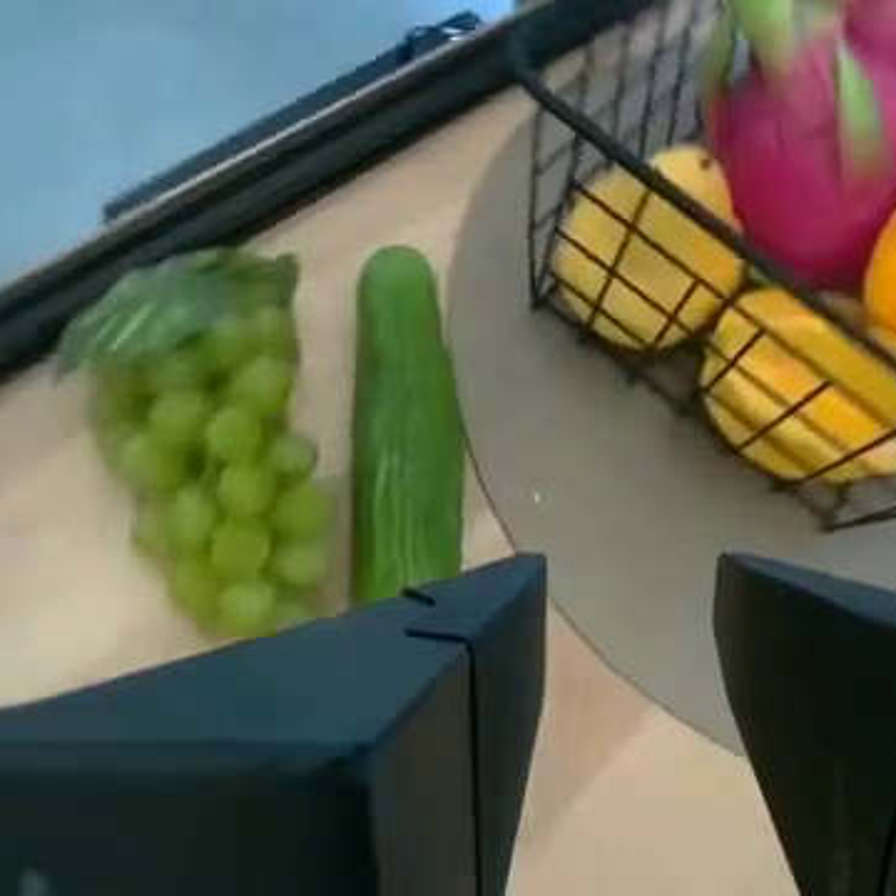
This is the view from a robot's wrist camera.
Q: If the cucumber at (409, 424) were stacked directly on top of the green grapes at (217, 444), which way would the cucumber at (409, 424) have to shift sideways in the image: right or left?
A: Left
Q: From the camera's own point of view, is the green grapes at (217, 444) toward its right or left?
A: Left
